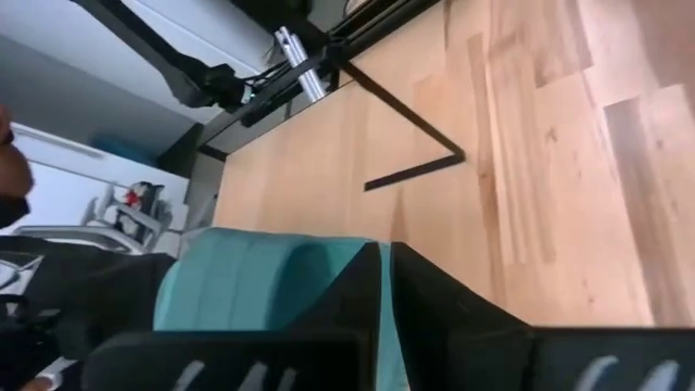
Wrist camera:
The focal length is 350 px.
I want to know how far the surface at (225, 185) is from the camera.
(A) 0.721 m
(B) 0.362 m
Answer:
(B)
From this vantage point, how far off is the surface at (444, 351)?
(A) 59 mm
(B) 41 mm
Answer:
(A)
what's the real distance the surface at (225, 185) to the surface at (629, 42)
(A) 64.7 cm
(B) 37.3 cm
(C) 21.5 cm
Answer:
(B)
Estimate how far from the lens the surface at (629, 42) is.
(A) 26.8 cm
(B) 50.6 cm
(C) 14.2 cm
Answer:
(A)
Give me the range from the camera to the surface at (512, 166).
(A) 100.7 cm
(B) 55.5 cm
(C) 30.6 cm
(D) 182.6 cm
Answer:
(C)
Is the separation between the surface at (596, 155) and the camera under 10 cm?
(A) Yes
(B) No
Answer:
(B)
